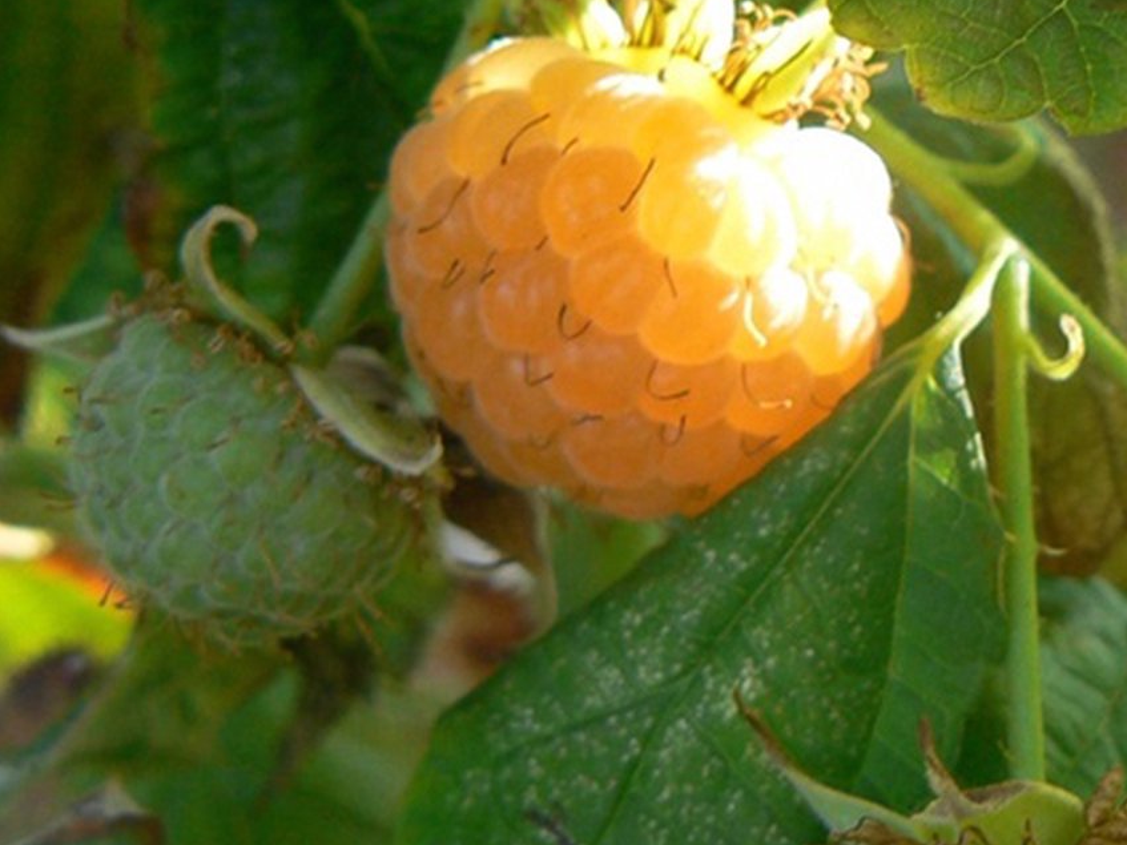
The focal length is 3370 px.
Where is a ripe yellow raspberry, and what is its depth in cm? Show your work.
Position in the image: (631, 273)
Endpoints: (391, 196), (874, 349)
Size in the image = sqrt((874 - 391)^2 + (349 - 196)^2) = 507 px
Physical size ≈ 1.9 cm
Depth = focal length * physical size / size in the image = 3370 * 1.9 / 507 = 12.6 cm
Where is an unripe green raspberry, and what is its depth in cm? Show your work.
Position in the image: (228, 485)
Endpoints: (95, 370), (362, 607)
Size in the image = sqrt((362 - 95)^2 + (607 - 370)^2) = 357 px
Physical size ≈ 1.4 cm
Depth = focal length * physical size / size in the image = 3370 * 1.4 / 357 = 13.2 cm
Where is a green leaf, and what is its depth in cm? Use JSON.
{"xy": [673, 772], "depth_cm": 12.4}
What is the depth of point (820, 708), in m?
0.124
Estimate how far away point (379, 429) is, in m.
0.130
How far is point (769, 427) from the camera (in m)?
0.126
